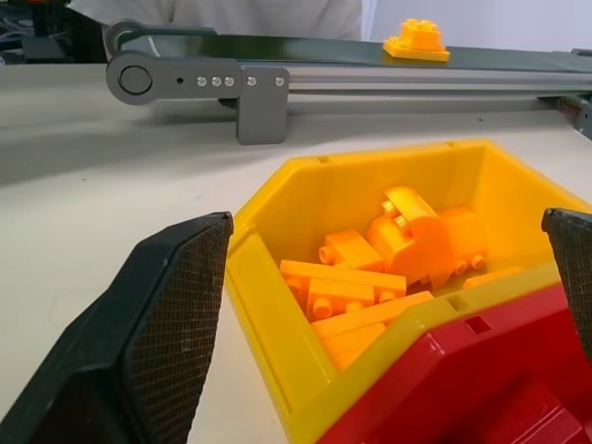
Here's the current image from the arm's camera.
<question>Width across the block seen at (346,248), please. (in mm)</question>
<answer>30</answer>
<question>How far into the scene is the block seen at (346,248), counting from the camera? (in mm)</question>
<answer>248</answer>
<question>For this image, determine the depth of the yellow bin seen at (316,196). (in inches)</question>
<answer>9.4</answer>
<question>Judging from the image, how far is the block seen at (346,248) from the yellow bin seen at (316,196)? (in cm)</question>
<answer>3.3</answer>
